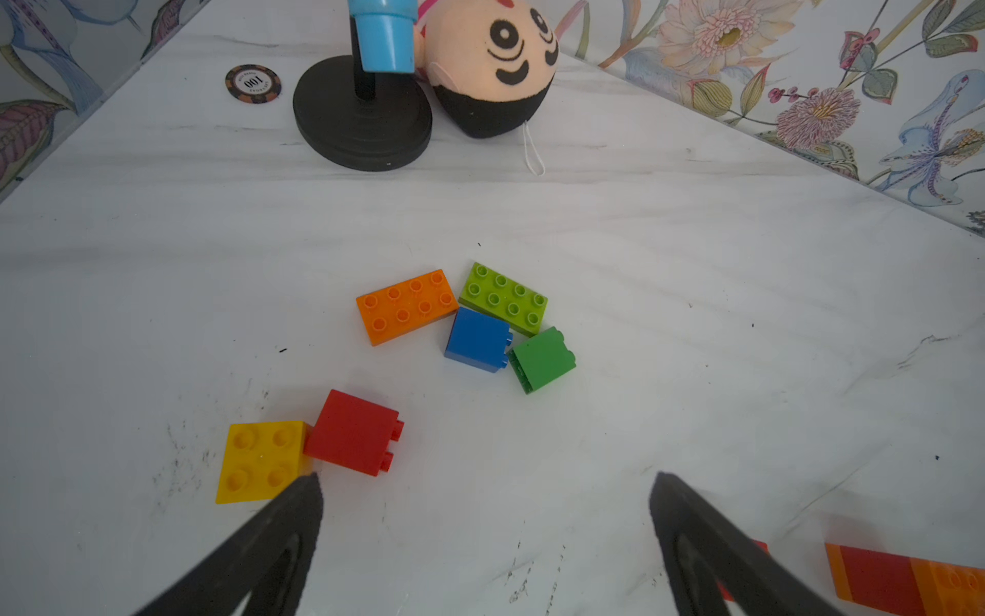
**Suppose the yellow brick at (264, 460) stays put and the gripper edges left from the camera's view. Does the gap between them shrink?**
yes

**Working up from the photo's lower edge, would the orange studded plastic brick at (415, 302) be met sooner than the yellow brick at (264, 460)?**
no

**Printed on a clear overhead transparency and flipped over, which side of the orange studded plastic brick at (415, 302) would the yellow brick at (264, 460) show up on, left or right?**
right

**Working up from the photo's lower edge, would the green brick at (494, 296) be met later than the yellow brick at (264, 460)?**
yes

